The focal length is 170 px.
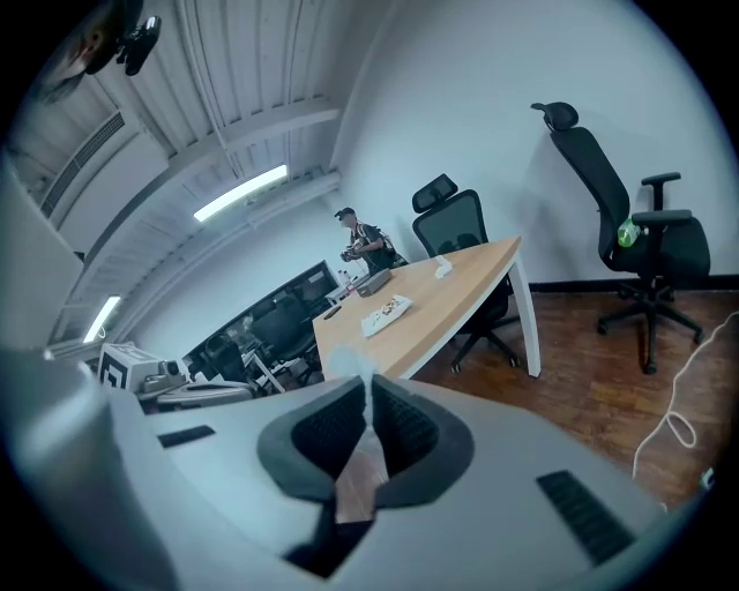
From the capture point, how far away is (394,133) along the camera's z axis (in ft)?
4.60

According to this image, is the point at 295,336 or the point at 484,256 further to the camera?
the point at 295,336

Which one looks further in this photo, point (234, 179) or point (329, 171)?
point (329, 171)

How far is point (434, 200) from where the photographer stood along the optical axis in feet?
3.69

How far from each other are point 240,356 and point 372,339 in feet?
5.89

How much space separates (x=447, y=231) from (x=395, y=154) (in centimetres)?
116.7

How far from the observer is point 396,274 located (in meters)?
1.17

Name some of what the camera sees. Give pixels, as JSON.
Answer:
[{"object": "small white wet wipe", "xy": [345, 360]}]

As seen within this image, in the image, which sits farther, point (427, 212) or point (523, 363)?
point (427, 212)

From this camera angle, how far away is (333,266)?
333.5cm

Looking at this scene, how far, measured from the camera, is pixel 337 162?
8.083ft

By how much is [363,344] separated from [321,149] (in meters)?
3.21

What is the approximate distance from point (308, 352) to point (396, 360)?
7.183 ft

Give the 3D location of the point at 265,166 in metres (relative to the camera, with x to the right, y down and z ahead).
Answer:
(-1.581, -1.914, 2.107)

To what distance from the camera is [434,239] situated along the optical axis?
1.23 m

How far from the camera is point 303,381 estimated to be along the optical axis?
2114 mm

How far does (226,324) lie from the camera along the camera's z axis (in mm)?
2617

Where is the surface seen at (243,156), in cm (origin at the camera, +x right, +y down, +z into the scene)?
(-164.8, -178.2, 165.5)
